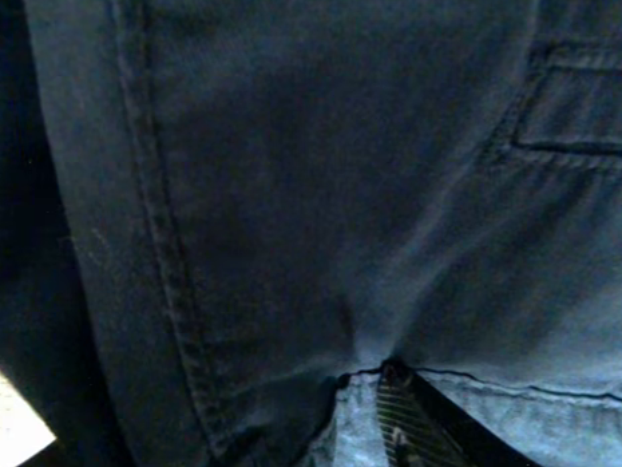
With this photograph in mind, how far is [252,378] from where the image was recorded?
84 mm

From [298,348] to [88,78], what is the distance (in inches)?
2.44

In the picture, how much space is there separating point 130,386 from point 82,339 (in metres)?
0.012

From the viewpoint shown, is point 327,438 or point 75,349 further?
point 327,438

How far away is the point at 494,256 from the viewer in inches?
3.67

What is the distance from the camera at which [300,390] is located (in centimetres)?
9.0

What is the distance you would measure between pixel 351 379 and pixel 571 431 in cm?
6.6

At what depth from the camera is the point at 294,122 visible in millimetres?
74

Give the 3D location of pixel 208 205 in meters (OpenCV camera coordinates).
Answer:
(-0.018, -0.005, 0.075)

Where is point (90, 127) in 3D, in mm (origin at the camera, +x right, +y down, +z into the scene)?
(-35, -17, 66)

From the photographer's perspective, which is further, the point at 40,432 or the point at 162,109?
the point at 40,432

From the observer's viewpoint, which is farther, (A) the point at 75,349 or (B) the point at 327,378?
(B) the point at 327,378

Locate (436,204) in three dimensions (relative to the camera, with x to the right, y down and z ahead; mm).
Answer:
(23, -6, 84)

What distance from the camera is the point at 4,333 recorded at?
0.072 m

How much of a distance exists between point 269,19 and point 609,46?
58 mm

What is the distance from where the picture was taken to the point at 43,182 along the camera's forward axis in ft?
0.233

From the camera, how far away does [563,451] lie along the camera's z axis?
117 millimetres

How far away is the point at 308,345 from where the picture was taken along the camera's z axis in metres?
0.089

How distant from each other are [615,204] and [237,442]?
87 millimetres

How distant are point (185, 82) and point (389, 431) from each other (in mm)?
62

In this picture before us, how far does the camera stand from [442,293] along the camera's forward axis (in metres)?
0.095
